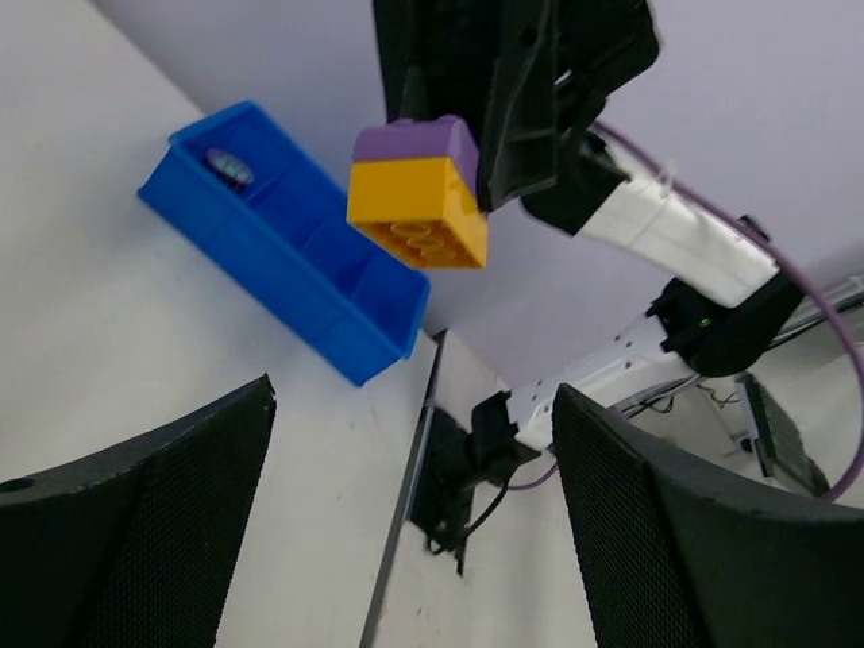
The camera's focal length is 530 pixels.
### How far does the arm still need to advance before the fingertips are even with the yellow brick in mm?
44

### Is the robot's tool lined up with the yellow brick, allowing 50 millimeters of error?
yes

